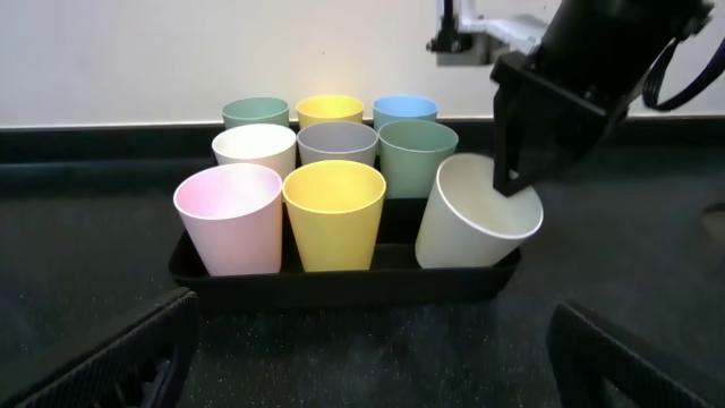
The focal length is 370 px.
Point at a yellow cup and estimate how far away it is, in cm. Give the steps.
Pixel: (333, 188)
Edge pixels: (333, 160), (338, 270)
Apparent span = sqrt((338 - 333)^2 + (270 - 160)^2) = 110 px
Real span ≈ 8.9 cm
Depth = focal length * real span / apparent span = 370 * 8.9 / 110 = 29.9 cm
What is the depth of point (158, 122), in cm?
47.3
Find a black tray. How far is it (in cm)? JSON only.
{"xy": [397, 283], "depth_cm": 27.1}
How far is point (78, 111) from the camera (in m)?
0.458
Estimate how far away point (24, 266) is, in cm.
32.6
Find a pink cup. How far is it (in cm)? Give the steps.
Pixel: (228, 198)
Edge pixels: (227, 164), (227, 274)
Apparent span = 274 - 164 = 110 px
Real span ≈ 8.5 cm
Depth = focal length * real span / apparent span = 370 * 8.5 / 110 = 28.6 cm
